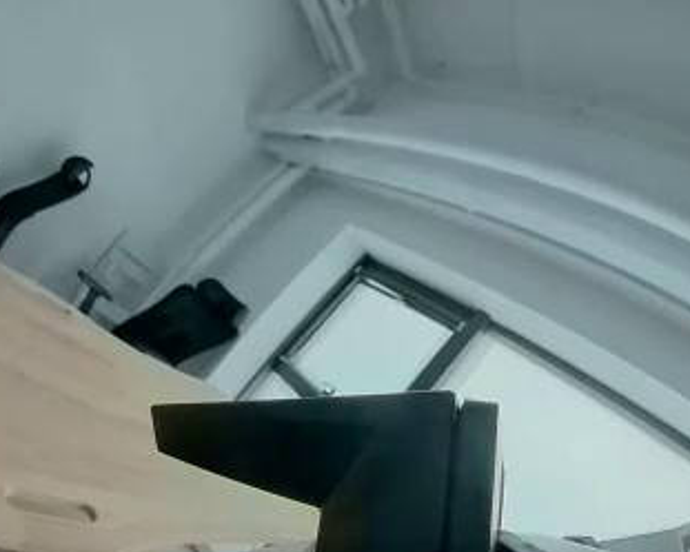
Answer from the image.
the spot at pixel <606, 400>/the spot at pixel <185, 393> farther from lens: The spot at pixel <606, 400>.
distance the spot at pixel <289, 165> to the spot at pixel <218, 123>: 2.0 ft.
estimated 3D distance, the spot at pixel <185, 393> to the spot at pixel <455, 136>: 4.5 ft.
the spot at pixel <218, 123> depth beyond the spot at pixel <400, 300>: 1.7 ft.
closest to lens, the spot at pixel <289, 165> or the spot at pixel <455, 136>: The spot at pixel <455, 136>.
